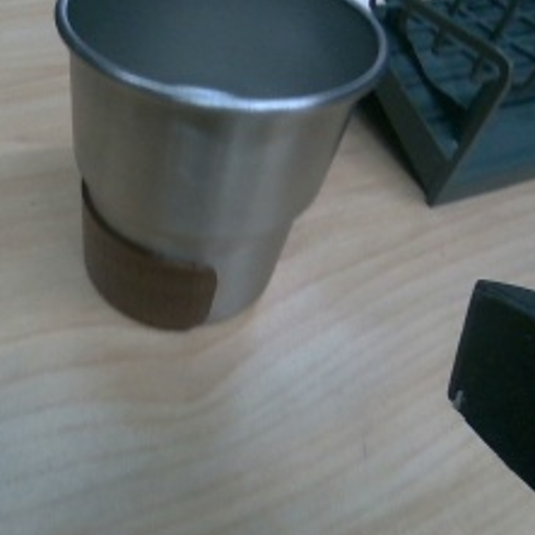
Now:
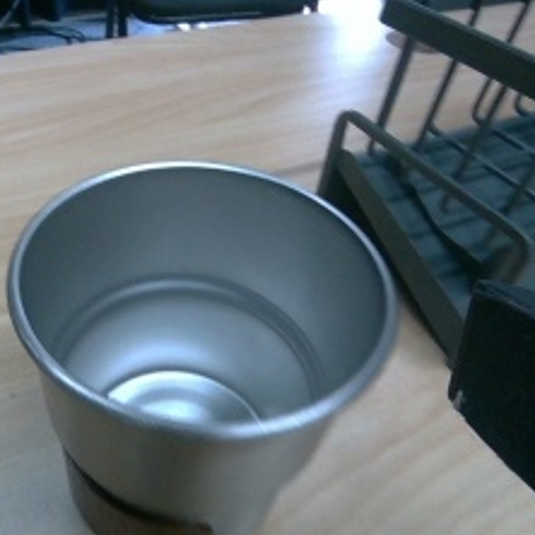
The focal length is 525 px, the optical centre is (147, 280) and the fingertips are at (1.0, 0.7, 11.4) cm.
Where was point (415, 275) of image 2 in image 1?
[405, 123]
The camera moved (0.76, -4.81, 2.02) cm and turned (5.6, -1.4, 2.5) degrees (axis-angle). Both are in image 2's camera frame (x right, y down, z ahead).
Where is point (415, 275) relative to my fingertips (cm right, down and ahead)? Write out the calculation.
Match in image 1: (405, 123)
Lens distortion: small
Without the rotation = (405, 123) rotated by (-5.6, 1.4, -2.5) degrees = (408, 165)
Shift in y = 165 − 275 = -110 px
Pixels from centre = 165 − 280 = -115 px
Depth = (focal length × move down − pixels from centre × move ahead) ÷ shift = (525 × (-4.81) − (-115) × 2.02) ÷ (-110) = (-2525.25 − (-232.3)) ÷ (-110) = -2292.95 ÷ (-110) = 20.8 cm
Right of the camera = (x − centre x) × depth ÷ focal length = (415 − 147) × 20.8 ÷ 525 = 10.6 cm
Down from the camera = (y − centre y) × depth ÷ focal length = (275 − 280) × 20.8 ÷ 525 = -0.2 cm
From the fingertips = (right, down, depth) − fingertips = (10.6, -0.2, 20.8) − (1.0, 0.7, 11.4) = (9.6, -0.9, 9.4) cm
If I closed now, would that point be between the fingertips? no
